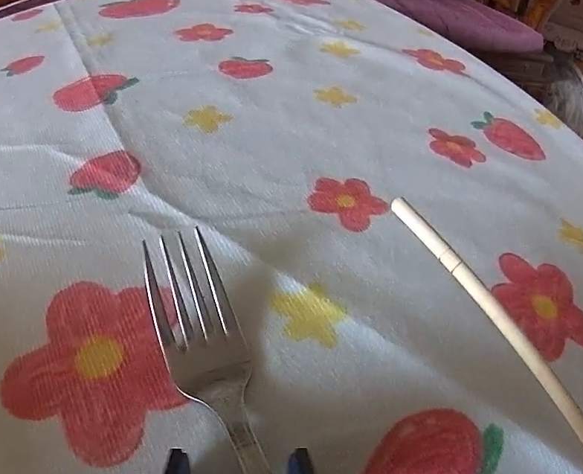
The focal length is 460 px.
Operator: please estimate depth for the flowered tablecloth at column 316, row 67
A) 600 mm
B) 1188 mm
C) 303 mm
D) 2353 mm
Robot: C
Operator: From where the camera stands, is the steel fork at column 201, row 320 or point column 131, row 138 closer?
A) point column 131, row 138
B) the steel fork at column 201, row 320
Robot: B
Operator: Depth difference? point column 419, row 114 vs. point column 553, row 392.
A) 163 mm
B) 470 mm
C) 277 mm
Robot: A
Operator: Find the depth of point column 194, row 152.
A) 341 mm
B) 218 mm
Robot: B
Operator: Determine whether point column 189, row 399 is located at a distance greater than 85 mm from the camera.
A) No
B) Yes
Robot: B
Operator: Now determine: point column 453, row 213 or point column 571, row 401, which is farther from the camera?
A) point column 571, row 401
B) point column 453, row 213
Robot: B
